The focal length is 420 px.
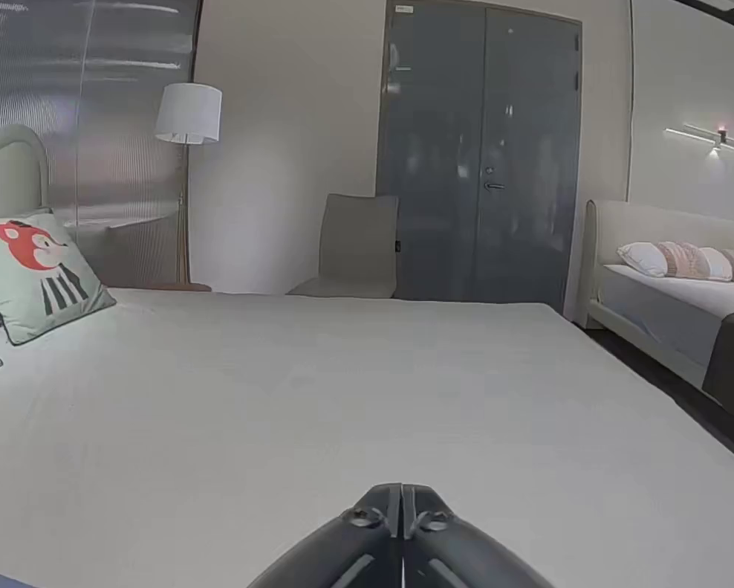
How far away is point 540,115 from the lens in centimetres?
268.5

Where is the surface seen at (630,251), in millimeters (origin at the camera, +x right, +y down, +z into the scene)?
(1763, -298, 2468)

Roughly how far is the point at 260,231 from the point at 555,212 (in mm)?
2120

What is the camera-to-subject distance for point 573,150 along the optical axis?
8.931ft

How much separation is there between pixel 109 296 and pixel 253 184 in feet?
5.877

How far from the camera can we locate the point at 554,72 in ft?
8.537

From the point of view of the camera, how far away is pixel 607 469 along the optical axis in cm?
47.5

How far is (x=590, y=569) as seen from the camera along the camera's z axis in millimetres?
317

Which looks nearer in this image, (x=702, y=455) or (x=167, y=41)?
(x=702, y=455)

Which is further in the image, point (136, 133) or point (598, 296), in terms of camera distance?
point (598, 296)

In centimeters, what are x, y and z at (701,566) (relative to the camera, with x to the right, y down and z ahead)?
(33.9, 28.5, 28.0)

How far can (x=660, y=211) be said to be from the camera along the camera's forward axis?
8.458 feet

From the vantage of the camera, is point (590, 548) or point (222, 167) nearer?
point (590, 548)

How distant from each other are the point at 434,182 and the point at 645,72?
6.388 feet

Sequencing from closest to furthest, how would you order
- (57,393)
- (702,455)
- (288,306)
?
(702,455), (57,393), (288,306)

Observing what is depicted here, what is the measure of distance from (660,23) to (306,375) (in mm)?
3756

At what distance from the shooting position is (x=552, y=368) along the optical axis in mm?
833

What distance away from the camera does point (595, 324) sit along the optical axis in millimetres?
2717

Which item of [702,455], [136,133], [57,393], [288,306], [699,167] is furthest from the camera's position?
[699,167]

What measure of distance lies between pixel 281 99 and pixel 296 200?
72.7 centimetres

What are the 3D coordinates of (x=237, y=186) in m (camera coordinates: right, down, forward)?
(-0.918, -0.752, 2.837)

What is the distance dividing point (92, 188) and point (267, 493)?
6.713ft

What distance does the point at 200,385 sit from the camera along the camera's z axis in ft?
2.370
